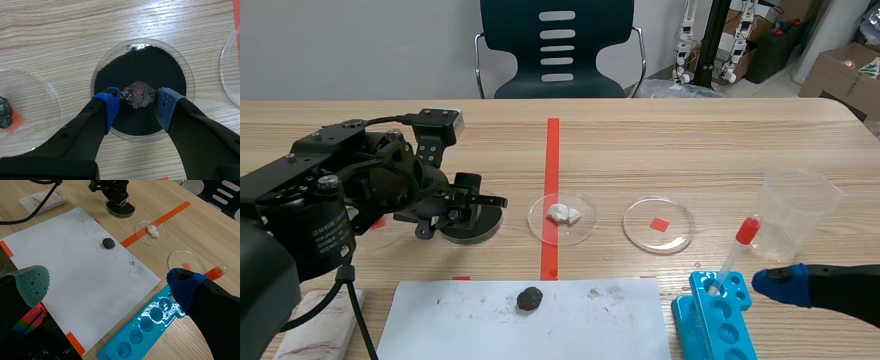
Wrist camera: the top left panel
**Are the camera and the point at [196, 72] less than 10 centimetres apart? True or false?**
False.

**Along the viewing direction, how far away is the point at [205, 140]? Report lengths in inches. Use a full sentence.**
The point at [205, 140] appears at a camera distance of 3.2 inches.

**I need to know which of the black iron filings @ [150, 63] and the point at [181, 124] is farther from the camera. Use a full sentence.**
Comparing the black iron filings @ [150, 63] with the point at [181, 124], the object at greater depth is the black iron filings @ [150, 63].

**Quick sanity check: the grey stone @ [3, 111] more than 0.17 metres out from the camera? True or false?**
False.

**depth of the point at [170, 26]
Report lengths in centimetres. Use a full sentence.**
The point at [170, 26] has a depth from the camera of 14.6 centimetres.

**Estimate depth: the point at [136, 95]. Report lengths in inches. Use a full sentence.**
The range from the camera to the point at [136, 95] is 5.6 inches.

